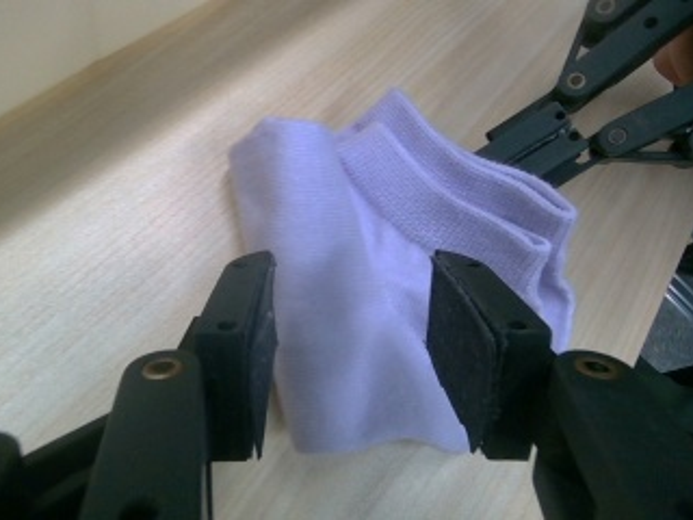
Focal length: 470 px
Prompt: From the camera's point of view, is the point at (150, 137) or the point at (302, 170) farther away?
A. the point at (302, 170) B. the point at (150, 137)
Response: B.

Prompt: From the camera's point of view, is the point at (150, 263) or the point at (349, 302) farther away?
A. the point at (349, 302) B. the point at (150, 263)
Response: B.

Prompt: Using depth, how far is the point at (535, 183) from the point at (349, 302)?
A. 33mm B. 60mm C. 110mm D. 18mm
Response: B.

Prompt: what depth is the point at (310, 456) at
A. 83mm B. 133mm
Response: B.

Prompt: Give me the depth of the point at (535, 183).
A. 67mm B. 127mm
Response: B.

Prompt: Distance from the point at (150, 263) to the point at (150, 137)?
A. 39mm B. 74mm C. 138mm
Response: A.

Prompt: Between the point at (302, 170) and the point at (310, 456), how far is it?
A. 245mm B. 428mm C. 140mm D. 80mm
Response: D.

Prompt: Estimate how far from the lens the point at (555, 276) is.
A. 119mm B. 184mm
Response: A.

